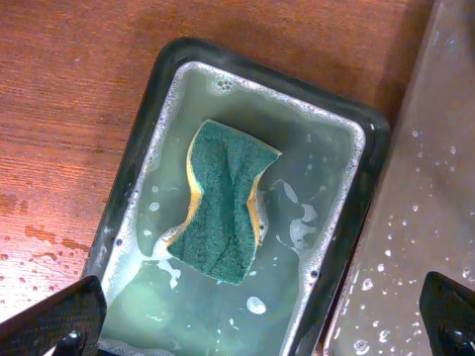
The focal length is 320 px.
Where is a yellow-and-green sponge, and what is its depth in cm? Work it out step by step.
Pixel: (226, 199)
Edge pixels: (203, 273), (240, 131)
Size in pixels = sqrt((240 - 203)^2 + (273 - 131)^2) = 147 px
Real size: about 11.4 cm
Depth = focal length * real size / size in pixels = 320 * 11.4 / 147 = 24.8 cm
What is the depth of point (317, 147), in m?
0.279
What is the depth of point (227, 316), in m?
0.279
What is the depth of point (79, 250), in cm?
27.2
